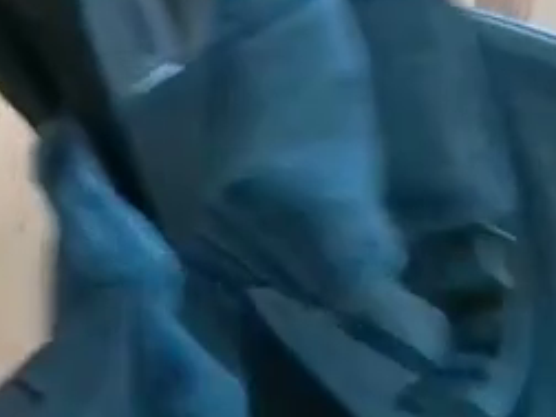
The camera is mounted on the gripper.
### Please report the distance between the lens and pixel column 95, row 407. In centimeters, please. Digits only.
6.6

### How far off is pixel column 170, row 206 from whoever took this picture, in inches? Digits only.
5.7

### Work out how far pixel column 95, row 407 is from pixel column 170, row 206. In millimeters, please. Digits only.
80

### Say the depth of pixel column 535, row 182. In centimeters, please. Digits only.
21.1

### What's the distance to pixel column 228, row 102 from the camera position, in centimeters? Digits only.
14.9

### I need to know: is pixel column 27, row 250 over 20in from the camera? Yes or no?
No

